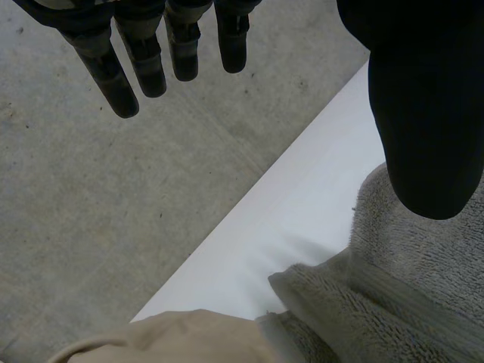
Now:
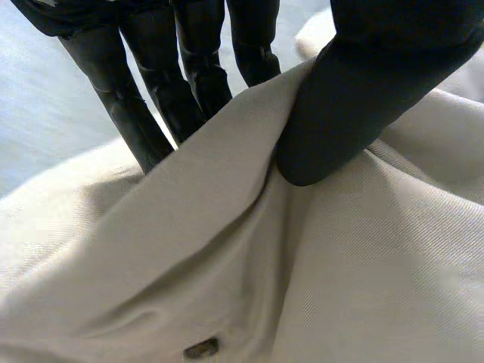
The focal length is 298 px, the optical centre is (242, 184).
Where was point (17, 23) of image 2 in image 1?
out of view
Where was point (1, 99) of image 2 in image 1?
out of view
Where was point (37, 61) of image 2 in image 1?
out of view
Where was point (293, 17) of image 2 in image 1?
out of view
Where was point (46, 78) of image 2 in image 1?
out of view
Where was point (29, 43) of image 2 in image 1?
out of view
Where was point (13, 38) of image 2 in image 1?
out of view
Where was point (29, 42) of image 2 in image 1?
out of view
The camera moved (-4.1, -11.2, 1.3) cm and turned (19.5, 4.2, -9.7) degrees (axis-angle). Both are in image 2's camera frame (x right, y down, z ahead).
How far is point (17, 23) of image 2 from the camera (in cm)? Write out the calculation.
Same point in image 1: out of view, so can't triangulate
Depth ≈ 54.6 cm
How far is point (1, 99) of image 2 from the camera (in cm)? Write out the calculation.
Same point in image 1: out of view, so can't triangulate
Depth ≈ 51.2 cm
